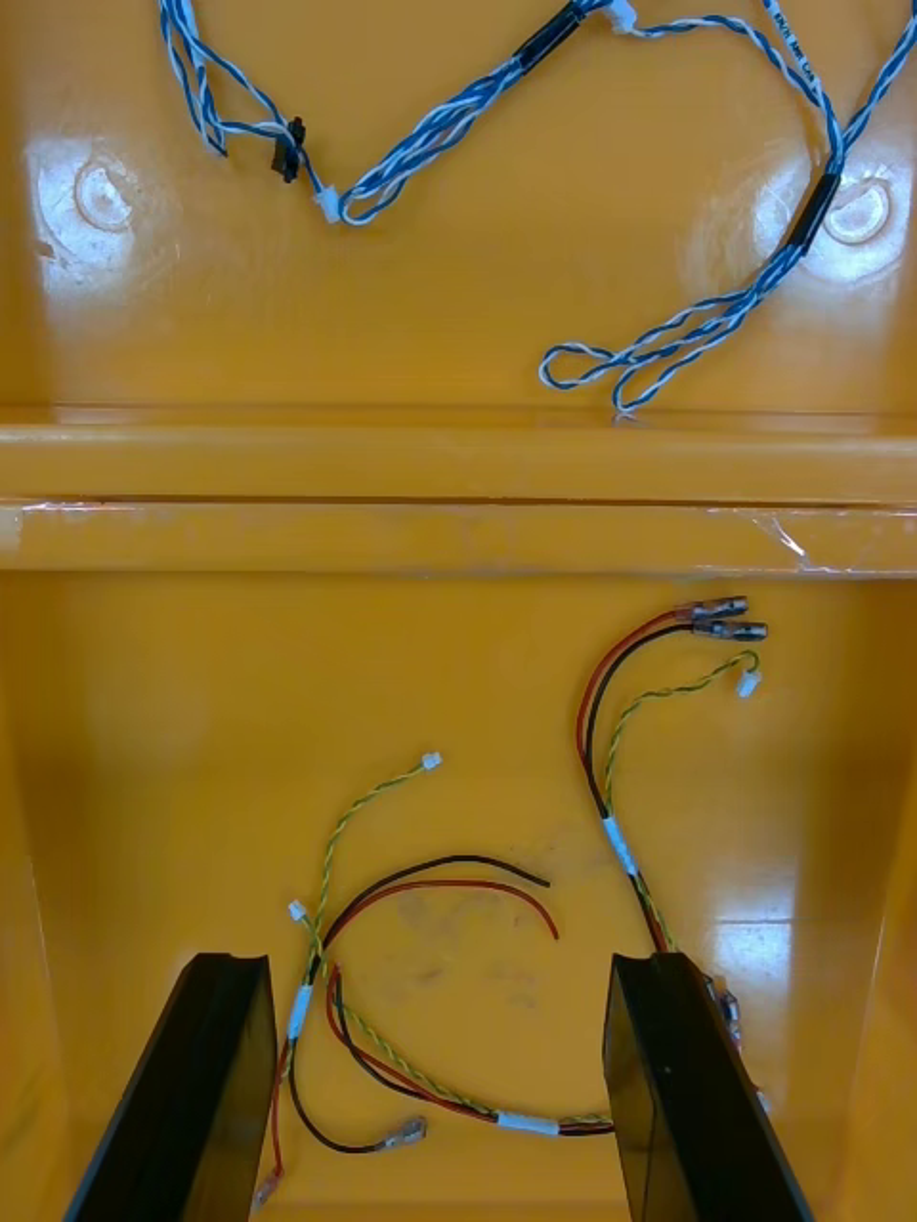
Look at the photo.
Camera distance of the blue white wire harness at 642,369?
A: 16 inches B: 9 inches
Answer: B
